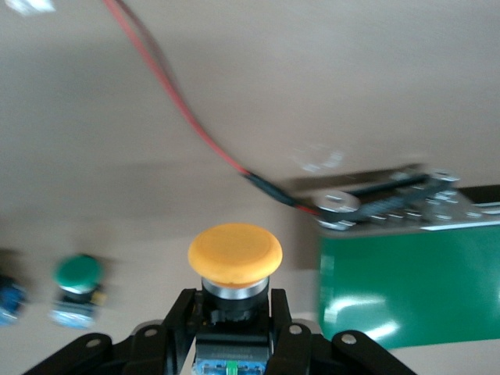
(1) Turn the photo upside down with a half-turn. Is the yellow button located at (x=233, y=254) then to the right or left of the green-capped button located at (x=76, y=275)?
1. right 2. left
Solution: 2
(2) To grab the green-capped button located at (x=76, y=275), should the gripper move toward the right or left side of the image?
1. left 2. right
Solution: 1
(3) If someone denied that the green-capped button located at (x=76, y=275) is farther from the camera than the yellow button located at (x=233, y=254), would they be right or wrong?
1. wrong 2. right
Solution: 1
